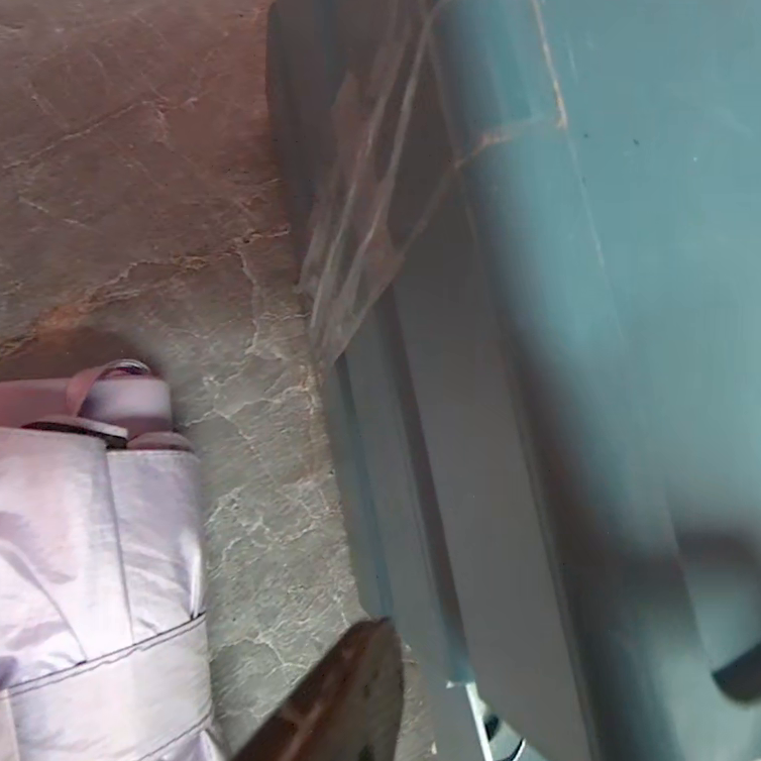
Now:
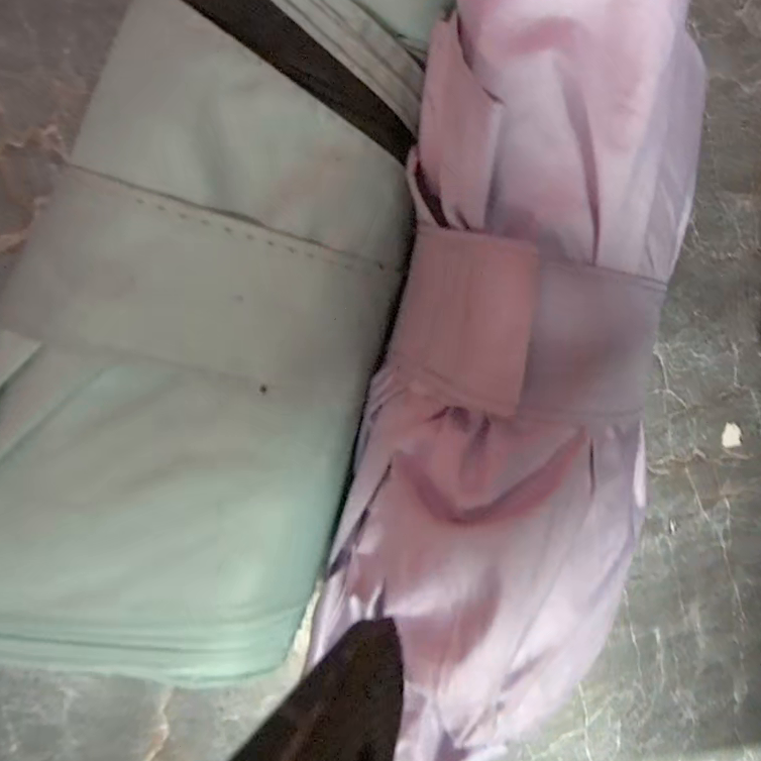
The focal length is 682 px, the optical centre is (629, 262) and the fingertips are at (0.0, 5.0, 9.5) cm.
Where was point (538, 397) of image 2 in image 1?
out of view
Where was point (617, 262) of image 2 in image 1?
[106, 648]
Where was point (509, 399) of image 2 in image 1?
out of view
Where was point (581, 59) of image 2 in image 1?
[14, 534]
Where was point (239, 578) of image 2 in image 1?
out of view
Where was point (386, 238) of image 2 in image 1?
out of view
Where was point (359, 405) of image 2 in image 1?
out of view
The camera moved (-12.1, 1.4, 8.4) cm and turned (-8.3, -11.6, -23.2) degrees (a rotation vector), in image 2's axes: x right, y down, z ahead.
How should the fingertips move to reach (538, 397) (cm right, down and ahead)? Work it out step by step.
Same point in image 1: out of view, so can't triangulate
Estimated depth ≈ 13.2 cm
Right of the camera ≈ -1.8 cm
Down from the camera ≈ 2.4 cm
From the fingertips = (right, down, depth) - fingertips = (-1.8, 2.4, 13.2) - (0.0, 5.0, 9.5) = (-1.8, -2.6, 3.7) cm
Between the fingers? no
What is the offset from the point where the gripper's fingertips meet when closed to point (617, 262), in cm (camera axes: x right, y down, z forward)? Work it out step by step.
Same point in image 1: (106, 648)
Lens distortion: small
With the camera's turn undone = (106, 648) rotated by (8.3, 11.6, 23.2) degrees = (243, 322)
Parallax in x = 243 - 617 = -374 px
Pixels from centre = 243 - 629 = -386 px
Depth = (focal length * move right - pixels from centre * move ahead) / parallax = (682 * (-12.1) - (-386) * 8.4) / (-374) = (-8252.2 - (-3242.4)) / (-374) = -5009.8 / (-374) = 13.4 cm
Right of the camera = (x - centre x) * depth / focal length = (617 - 629) * 13.4 / 682 = -0.2 cm
Down from the camera = (y - centre y) * depth / focal length = (262 - 262) * 13.4 / 682 = 0.0 cm
From the fingertips = (right, down, depth) - fingertips = (-0.2, 0.0, 13.4) - (0.0, 5.0, 9.5) = (-0.2, -5.0, 3.9) cm
Between the fingers? no
